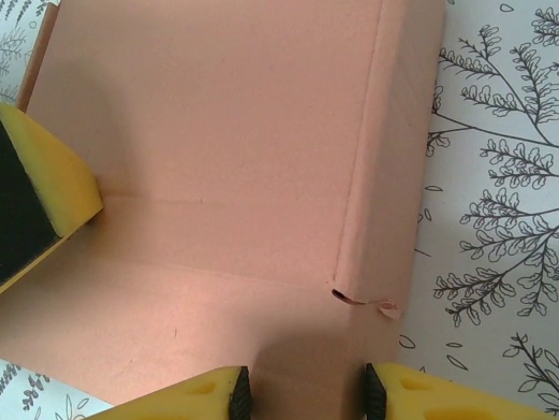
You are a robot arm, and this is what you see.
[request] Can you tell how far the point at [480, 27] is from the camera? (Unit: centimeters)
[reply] 12.8
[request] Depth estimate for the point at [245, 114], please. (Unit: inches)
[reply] 4.3
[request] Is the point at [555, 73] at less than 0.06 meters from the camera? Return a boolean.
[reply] false
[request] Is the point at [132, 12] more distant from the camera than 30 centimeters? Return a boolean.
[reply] false
